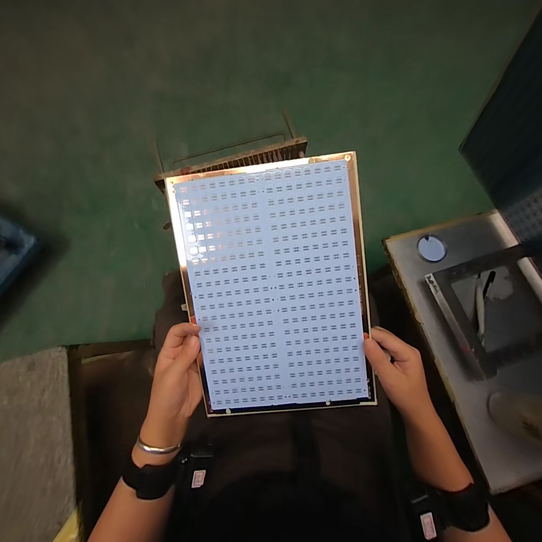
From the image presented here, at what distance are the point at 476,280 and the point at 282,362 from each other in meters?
0.447

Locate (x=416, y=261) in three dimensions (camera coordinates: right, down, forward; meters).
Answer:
(0.300, -0.019, 0.482)

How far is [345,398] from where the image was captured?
306 millimetres

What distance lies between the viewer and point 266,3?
4.260 feet

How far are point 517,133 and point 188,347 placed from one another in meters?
0.593

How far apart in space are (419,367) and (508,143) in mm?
411

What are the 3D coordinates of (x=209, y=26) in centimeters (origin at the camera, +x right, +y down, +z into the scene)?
(-34.3, -135.4, 129.1)

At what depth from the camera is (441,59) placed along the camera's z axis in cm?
113.9

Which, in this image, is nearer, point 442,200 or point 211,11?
point 442,200

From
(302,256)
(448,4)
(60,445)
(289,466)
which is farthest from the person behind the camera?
(448,4)

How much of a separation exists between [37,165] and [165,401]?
1.483 meters

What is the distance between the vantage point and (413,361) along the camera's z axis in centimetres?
28.1

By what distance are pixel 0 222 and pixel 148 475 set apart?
1164mm

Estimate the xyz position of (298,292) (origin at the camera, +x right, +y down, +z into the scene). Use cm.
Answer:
(3.5, 2.7, 29.3)

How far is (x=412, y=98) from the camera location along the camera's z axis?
1154 mm

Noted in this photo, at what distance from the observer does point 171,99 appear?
1200mm

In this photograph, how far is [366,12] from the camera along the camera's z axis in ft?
4.216

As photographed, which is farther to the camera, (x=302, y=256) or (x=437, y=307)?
(x=437, y=307)

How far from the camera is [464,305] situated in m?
0.467

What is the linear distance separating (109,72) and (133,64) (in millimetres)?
130

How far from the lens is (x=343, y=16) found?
1.294m

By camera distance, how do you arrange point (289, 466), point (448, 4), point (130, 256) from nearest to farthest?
1. point (289, 466)
2. point (130, 256)
3. point (448, 4)

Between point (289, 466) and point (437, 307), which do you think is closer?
point (289, 466)
